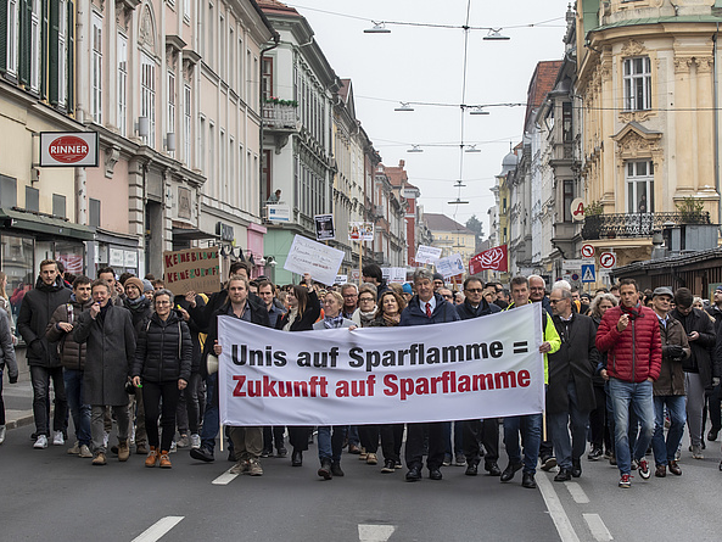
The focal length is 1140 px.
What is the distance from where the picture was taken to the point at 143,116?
30.0m

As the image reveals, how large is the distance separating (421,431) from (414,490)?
80cm

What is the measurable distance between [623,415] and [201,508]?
4124mm

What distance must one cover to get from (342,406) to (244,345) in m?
1.14

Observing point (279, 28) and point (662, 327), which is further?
point (279, 28)

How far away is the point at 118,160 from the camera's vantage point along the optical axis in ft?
92.4

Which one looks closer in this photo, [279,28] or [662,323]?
[662,323]

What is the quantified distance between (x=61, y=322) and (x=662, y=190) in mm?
34175

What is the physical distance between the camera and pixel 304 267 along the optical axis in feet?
64.8

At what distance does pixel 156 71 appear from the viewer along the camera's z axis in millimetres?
31388

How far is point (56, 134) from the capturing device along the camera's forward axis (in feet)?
73.8

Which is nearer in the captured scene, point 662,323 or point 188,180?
point 662,323

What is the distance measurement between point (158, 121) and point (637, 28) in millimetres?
19714

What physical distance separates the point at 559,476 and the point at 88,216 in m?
17.2

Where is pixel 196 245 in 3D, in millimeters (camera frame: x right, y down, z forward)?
(-5395, -840, 37652)

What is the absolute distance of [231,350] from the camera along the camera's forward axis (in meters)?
11.2

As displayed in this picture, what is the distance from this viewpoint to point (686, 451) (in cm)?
1342

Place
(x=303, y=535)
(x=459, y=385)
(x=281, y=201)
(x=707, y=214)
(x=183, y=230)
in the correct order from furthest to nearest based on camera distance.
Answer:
(x=281, y=201) > (x=707, y=214) > (x=183, y=230) > (x=459, y=385) > (x=303, y=535)

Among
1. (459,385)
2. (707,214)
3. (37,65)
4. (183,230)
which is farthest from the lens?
(707,214)

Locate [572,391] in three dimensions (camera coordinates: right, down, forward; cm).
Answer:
(204, 116, 1085)

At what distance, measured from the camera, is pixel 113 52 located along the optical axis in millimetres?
27366

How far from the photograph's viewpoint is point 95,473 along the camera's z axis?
1101 cm

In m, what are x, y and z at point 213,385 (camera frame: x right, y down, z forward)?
(-1.49, 1.16, 11.57)
